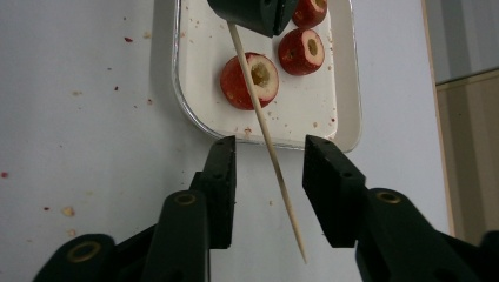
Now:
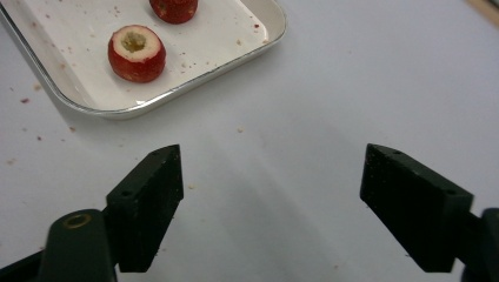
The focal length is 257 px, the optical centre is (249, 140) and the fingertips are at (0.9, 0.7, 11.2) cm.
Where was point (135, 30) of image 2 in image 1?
[267, 65]
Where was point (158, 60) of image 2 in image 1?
[264, 104]
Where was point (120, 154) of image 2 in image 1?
[174, 159]
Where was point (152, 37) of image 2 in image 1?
[275, 82]
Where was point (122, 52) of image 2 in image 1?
[249, 78]
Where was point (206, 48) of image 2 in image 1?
[292, 111]
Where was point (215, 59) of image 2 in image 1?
[293, 126]
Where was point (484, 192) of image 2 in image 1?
out of view
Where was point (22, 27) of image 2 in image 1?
out of view
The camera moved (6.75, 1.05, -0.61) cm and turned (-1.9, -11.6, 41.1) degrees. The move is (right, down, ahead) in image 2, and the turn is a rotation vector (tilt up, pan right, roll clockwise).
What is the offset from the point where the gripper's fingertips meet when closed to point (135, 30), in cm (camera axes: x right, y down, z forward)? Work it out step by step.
Match in image 1: (267, 65)
Lens distortion: small
Without the rotation = (267, 65) rotated by (1.9, 11.6, -41.1) degrees = (258, 44)
Shift in x = 258 - 135 = 123 px
Pixels from centre = 258 - 249 = 9 px
Depth = (focal length · move right - pixels from centre · move ahead) / shift = (257 · 6.75 - 9 · (-0.61)) / 123 = (1734.75 - (-5.49)) / 123 = 1740.24 / 123 = 14.1 cm
Right of the camera = (x - centre x) · depth / focal length = (135 - 249) · 14.1 / 257 = -6.3 cm
Down from the camera = (y - centre y) · depth / focal length = (30 - 140) · 14.1 / 257 = -6.0 cm
From the fingertips = (right, down, depth) - fingertips = (-6.3, -6.0, 14.1) - (0.9, 0.7, 11.2) = (-7.2, -6.7, 2.9) cm
Between the fingers? no
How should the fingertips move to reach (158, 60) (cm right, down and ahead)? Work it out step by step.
Match in image 1: (264, 104)
Lens distortion: small
Without the rotation = (264, 104) rotated by (1.9, 11.6, -41.1) degrees = (282, 76)
Shift in x = 282 - 158 = 124 px
Pixels from centre = 282 - 249 = 33 px
Depth = (focal length · move right - pixels from centre · move ahead) / shift = (257 · 6.75 - 33 · (-0.61)) / 124 = (1734.75 - (-20.13)) / 124 = 1754.88 / 124 = 14.2 cm
Right of the camera = (x - centre x) · depth / focal length = (158 - 249) · 14.2 / 257 = -5.0 cm
Down from the camera = (y - centre y) · depth / focal length = (60 - 140) · 14.2 / 257 = -4.4 cm
From the fingertips = (right, down, depth) - fingertips = (-5.0, -4.4, 14.2) - (0.9, 0.7, 11.2) = (-5.9, -5.1, 3.0) cm
Between the fingers? no
